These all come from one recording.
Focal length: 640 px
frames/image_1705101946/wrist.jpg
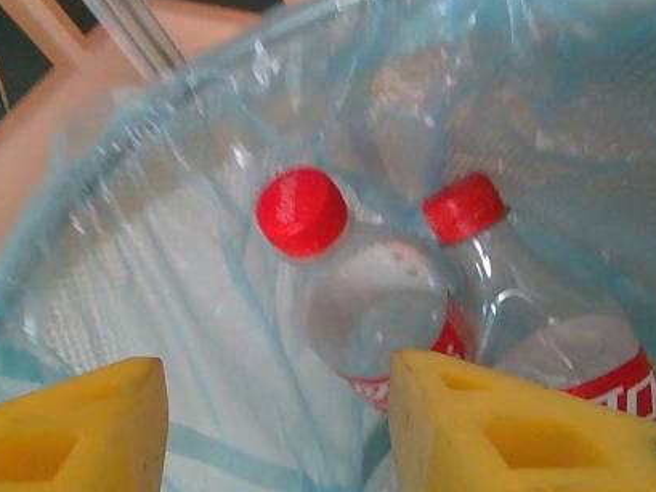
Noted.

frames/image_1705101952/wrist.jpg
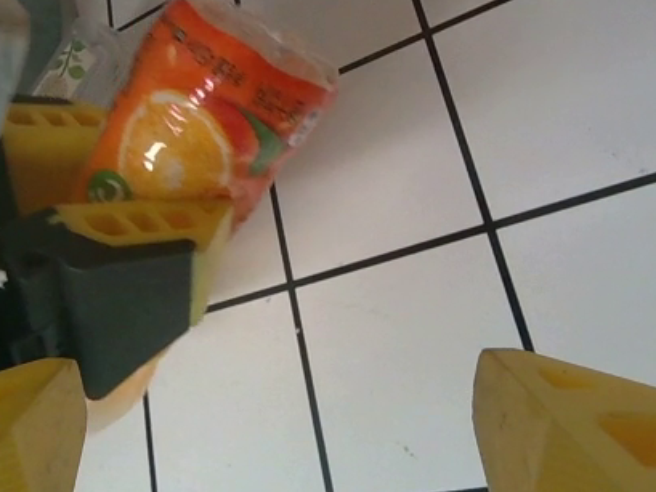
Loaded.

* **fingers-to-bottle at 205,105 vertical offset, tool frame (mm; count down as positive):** -4
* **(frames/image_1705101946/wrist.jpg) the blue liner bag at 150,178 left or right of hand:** left
